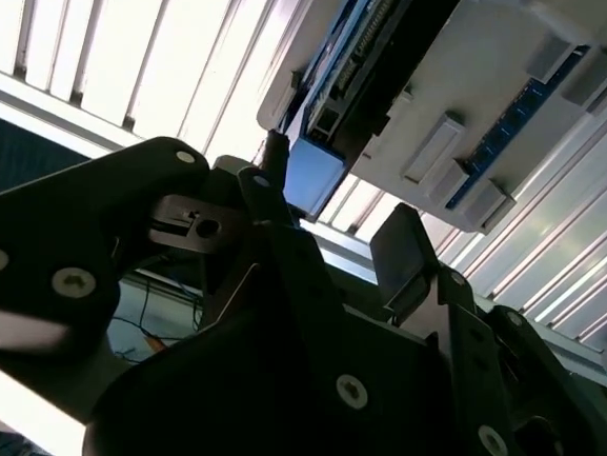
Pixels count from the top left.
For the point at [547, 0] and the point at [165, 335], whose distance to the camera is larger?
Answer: point at [165, 335]
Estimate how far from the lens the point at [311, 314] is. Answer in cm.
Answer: 7.7
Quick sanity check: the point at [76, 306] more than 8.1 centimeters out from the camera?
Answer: Nope.
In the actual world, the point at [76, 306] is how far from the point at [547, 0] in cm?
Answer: 16.5
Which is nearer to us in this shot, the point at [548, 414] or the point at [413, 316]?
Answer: point at [548, 414]
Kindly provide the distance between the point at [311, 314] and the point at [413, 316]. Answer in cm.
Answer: 5.1
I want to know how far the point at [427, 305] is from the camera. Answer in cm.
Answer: 11.2
